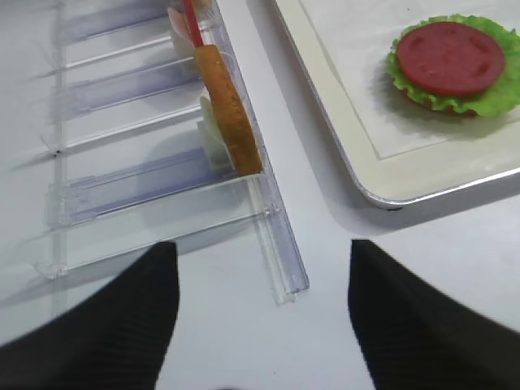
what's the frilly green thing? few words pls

a piece of lettuce

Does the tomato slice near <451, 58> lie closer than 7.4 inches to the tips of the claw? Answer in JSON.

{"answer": false}

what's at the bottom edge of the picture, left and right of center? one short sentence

Those are the two dark, blurry fingers of the gripper.

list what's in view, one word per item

tray, tomato, lettuce, rack, gripper, table

